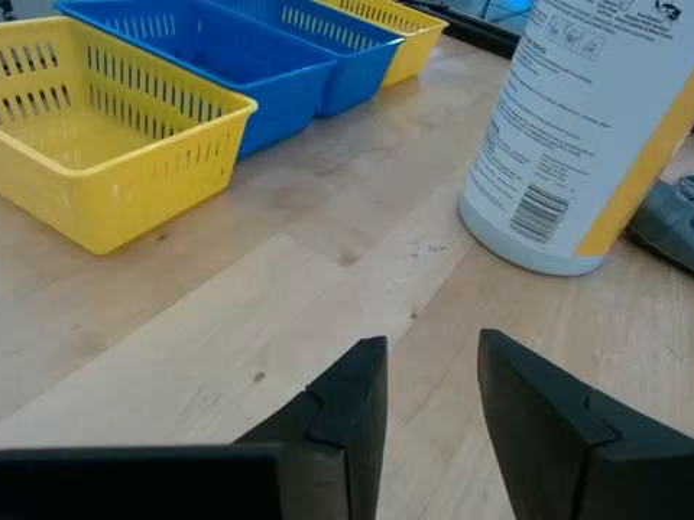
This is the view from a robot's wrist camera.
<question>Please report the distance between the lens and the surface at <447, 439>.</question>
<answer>It's about 18.9 centimetres away.</answer>
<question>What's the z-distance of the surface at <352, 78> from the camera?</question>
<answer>38.1 centimetres, roughly.</answer>
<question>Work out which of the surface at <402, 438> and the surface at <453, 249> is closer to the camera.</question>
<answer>The surface at <402, 438> is closest.</answer>
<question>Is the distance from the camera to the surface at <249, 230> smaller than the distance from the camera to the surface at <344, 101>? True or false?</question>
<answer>True.</answer>
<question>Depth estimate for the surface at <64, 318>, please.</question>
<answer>Estimated at 20.5 centimetres.</answer>
